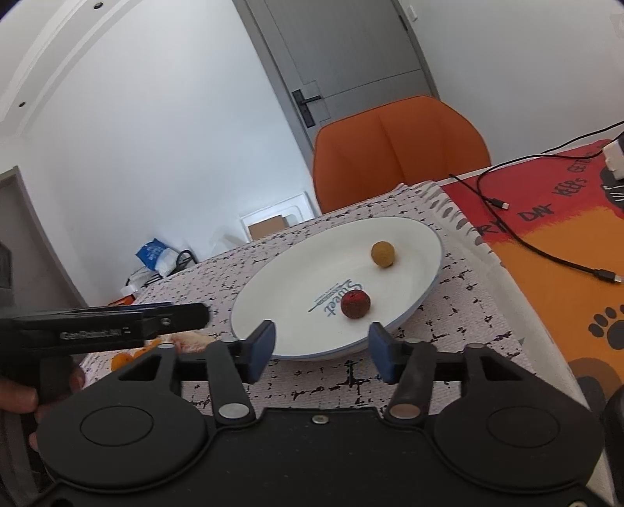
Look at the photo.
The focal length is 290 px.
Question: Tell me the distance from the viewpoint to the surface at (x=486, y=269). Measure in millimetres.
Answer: Maybe 225 mm.

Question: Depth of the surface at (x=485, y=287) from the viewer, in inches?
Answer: The camera is 8.3 in from the surface at (x=485, y=287).

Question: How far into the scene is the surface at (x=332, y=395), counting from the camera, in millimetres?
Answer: 190 mm or so.

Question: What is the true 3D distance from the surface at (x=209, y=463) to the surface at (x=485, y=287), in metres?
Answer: Looks like 0.232 m.

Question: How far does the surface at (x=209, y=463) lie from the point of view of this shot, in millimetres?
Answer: Approximately 40 mm.

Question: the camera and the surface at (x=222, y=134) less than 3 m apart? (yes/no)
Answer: yes

